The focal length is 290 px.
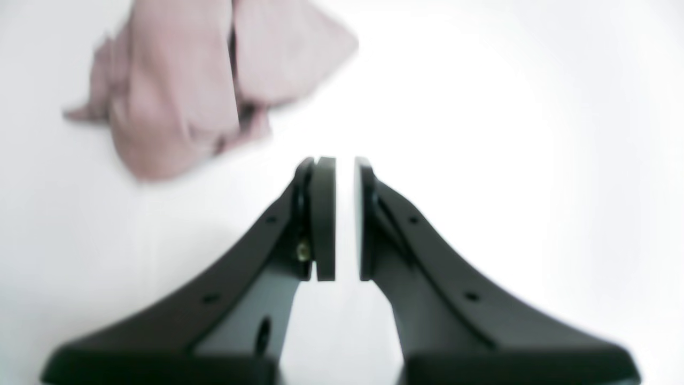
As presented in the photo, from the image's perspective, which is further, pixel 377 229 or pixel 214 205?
pixel 214 205

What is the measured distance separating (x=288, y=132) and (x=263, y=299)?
212mm

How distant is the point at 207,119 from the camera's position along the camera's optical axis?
218mm

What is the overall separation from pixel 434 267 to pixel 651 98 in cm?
36.8

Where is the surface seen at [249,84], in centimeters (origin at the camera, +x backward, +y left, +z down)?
(-25.0, 8.0, -9.3)

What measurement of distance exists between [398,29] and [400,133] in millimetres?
141

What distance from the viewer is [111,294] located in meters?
0.204

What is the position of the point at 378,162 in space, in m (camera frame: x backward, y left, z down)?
(-0.251, -0.030, -0.026)

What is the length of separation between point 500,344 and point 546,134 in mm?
279

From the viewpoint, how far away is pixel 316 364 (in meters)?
0.186

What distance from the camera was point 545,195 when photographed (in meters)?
0.237

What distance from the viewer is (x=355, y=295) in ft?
0.671

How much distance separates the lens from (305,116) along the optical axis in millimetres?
272

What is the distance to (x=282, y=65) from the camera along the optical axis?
0.879 ft

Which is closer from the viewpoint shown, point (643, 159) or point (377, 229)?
point (377, 229)

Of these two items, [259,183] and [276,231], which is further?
[259,183]

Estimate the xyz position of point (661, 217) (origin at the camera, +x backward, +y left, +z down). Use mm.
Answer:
(-229, -253, 19)

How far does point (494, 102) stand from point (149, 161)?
305 mm

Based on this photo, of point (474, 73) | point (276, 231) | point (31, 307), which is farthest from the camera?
point (474, 73)

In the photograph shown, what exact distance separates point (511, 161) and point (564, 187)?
0.045 meters

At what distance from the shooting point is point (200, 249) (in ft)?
0.714

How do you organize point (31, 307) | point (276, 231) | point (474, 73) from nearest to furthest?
point (276, 231)
point (31, 307)
point (474, 73)

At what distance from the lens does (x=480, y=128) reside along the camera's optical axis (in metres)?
0.265
